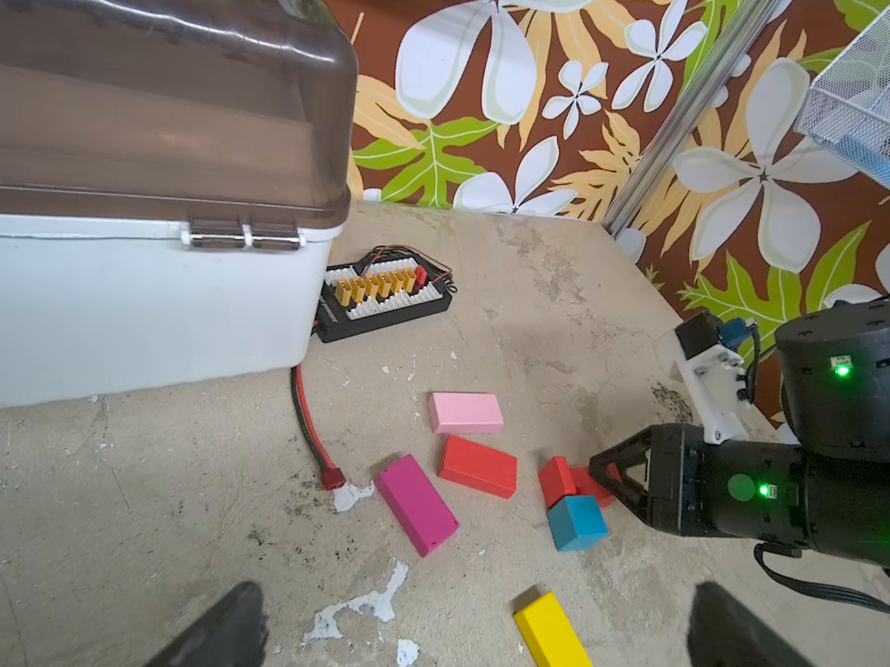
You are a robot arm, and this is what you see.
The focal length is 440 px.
Q1. After the blue cube at pixel x=578, y=527 and the pink bar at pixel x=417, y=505 trade places, the blue cube at pixel x=578, y=527 ends up on which side of where it started in the image, left or right?
[1] left [2] right
A1. 1

Q2. If something is placed just left of the pink bar in the picture, is it on the side of the pink bar that faces the blue cube at pixel x=578, y=527?
[1] yes [2] no
A2. 2

